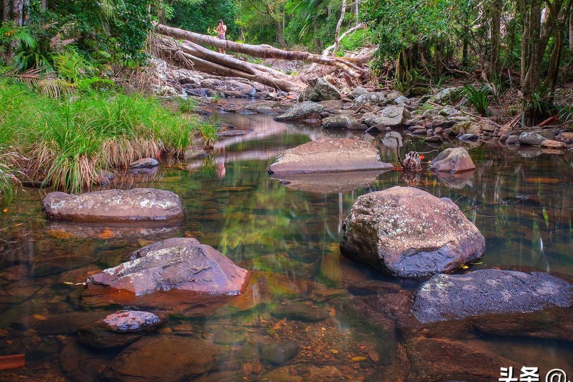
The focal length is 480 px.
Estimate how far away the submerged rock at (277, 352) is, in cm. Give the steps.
Opposite edges: (260, 353), (299, 350)
True span ≈ 19.8 cm
Span in pixels = √((299 − 260)² + (353 − 350)²) = 39 px
Distance from the camera = focal length × true span / span in pixels = 480 × 19.8 / 39 = 243.7 cm
